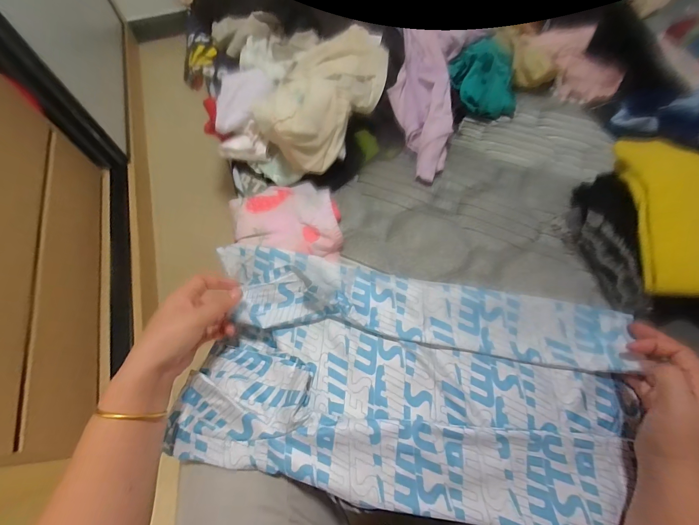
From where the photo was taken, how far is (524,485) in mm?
357

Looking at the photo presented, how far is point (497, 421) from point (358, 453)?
16.8 centimetres

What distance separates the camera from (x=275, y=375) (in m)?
0.414

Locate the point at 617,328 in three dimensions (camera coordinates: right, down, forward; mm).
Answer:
(342, 84, 406)

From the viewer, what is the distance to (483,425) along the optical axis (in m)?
0.374

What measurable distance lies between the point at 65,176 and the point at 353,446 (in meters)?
1.067

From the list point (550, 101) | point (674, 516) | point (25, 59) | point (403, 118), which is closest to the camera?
point (674, 516)

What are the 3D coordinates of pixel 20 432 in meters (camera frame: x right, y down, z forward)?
(-0.589, 0.304, 0.570)

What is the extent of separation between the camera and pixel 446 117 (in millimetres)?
527

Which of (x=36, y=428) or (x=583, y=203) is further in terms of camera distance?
(x=36, y=428)

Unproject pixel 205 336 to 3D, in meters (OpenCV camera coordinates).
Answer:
(-0.195, 0.100, 0.430)

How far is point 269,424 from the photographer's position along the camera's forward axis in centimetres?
37.7

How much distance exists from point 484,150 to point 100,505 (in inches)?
27.50

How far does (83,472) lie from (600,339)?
1.919 feet

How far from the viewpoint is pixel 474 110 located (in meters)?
0.595

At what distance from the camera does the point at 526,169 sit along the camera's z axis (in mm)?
556

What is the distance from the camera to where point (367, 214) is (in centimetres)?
51.8

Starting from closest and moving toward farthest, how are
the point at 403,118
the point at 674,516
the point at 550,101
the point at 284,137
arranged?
the point at 674,516, the point at 284,137, the point at 403,118, the point at 550,101

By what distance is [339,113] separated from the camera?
0.489 meters

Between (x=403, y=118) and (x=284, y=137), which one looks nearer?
(x=284, y=137)

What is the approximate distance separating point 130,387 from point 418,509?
1.079 feet

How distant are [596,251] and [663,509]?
0.291 m

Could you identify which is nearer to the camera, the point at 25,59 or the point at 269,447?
the point at 269,447
